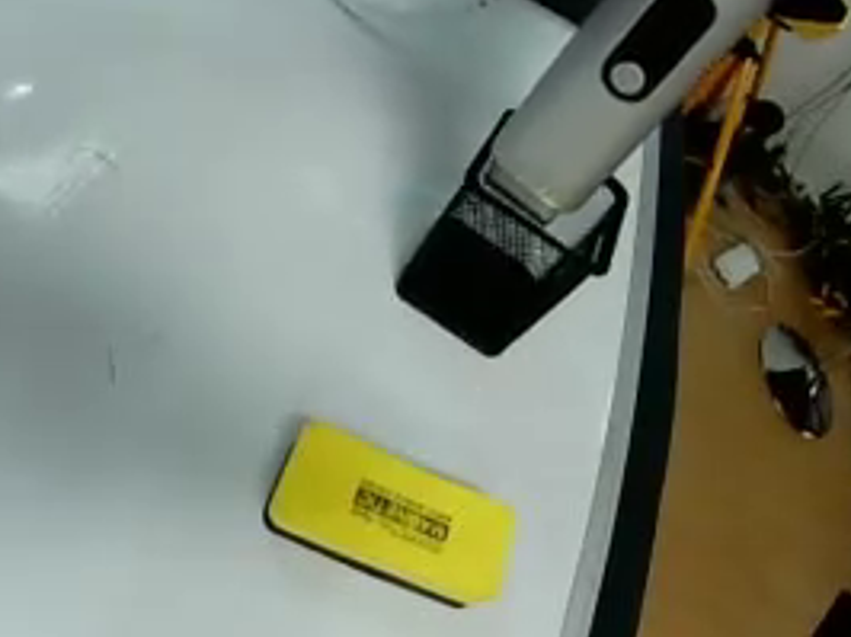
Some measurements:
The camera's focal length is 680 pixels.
Question: Please work out how wide the eraser is. (in cm) No need to be exact. Just the number.
Answer: 5

Question: Is the probe nearer the camera than the eraser, or is it the reverse?
Answer: probe

Question: what is distance of the holder to the camera
(in cm) No need to be exact. Just the number.
Answer: 32

